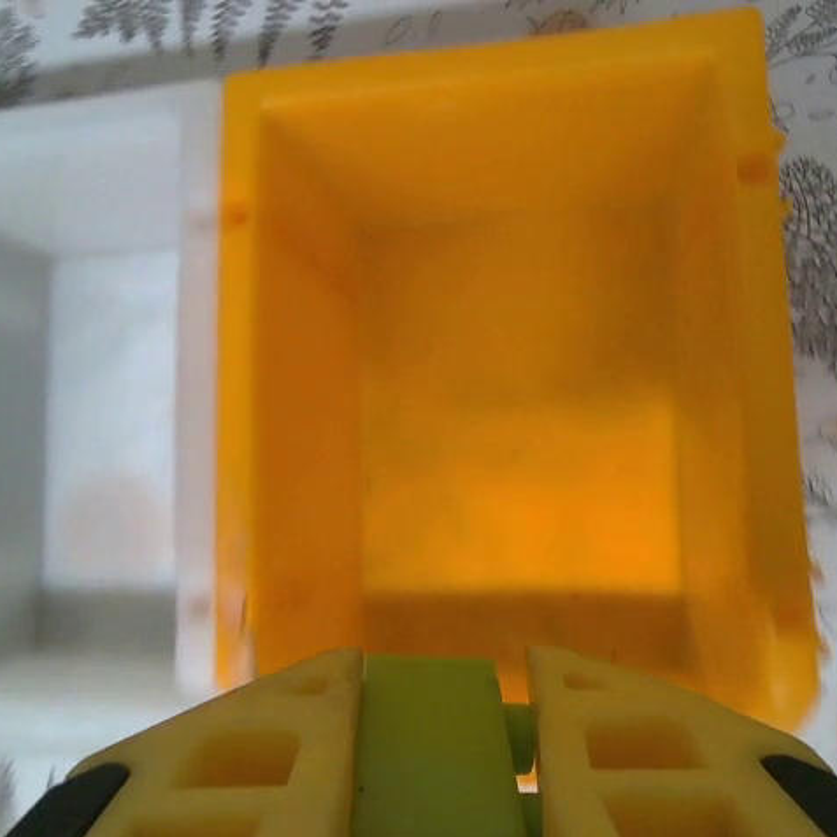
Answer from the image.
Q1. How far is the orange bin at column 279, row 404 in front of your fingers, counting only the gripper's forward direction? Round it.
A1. 8 centimetres

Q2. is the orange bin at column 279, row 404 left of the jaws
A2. yes

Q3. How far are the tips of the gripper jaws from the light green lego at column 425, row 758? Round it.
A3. 3 centimetres

